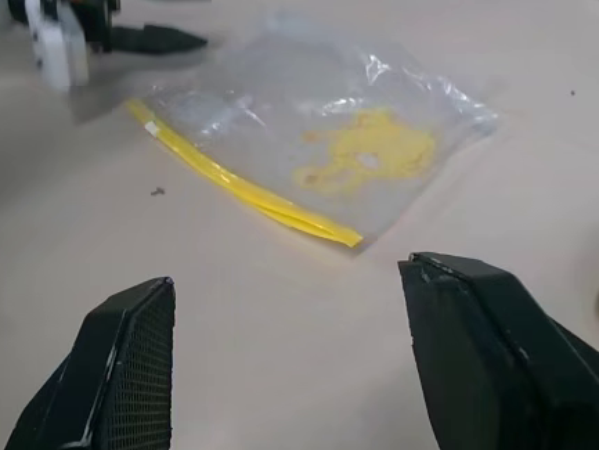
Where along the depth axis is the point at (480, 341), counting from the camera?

~7.1 centimetres

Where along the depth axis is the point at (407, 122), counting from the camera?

~36.4 centimetres

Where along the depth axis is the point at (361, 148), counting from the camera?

~34.8 centimetres

